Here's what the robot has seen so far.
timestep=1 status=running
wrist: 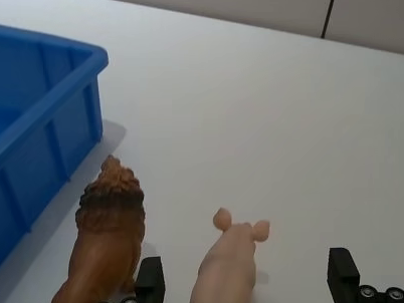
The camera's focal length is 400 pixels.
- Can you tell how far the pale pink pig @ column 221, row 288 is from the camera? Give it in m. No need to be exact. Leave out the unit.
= 0.19
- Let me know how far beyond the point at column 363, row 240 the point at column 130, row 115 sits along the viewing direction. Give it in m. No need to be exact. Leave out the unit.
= 0.09
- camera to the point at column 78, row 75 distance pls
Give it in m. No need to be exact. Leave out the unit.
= 0.27
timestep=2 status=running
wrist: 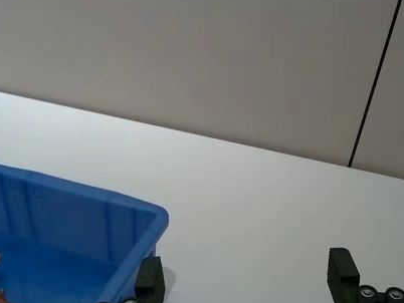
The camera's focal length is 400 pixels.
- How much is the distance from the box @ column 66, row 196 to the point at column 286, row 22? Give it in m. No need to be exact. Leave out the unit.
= 0.32
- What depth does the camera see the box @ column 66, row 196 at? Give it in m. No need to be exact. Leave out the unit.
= 0.33
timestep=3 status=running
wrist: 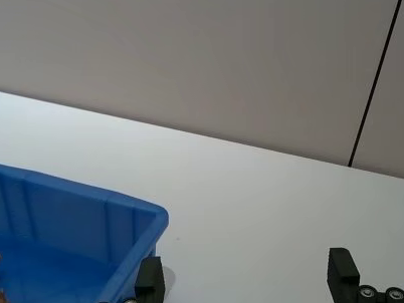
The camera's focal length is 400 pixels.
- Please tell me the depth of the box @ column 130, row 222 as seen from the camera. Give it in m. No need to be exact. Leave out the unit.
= 0.32
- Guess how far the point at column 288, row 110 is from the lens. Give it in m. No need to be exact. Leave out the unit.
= 0.53
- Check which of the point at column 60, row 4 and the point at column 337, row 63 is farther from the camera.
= point at column 60, row 4
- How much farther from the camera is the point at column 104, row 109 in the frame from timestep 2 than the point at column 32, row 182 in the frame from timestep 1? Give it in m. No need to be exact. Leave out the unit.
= 0.37
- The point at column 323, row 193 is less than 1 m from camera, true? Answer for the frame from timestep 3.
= Yes
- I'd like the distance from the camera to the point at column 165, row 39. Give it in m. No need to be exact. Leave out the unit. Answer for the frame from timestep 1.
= 0.47
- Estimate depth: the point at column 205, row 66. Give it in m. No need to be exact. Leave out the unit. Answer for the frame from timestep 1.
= 0.43
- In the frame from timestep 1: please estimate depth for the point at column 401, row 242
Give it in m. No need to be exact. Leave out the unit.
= 0.26
